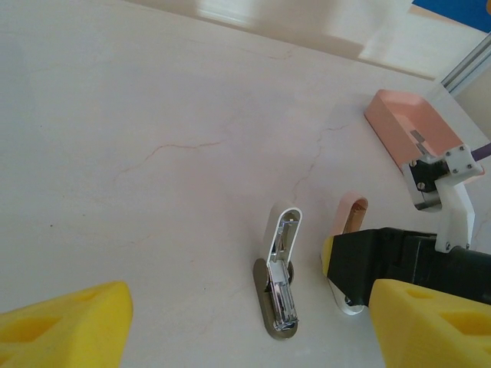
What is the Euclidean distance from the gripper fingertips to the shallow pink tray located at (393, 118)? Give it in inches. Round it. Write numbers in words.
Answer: eighteen inches
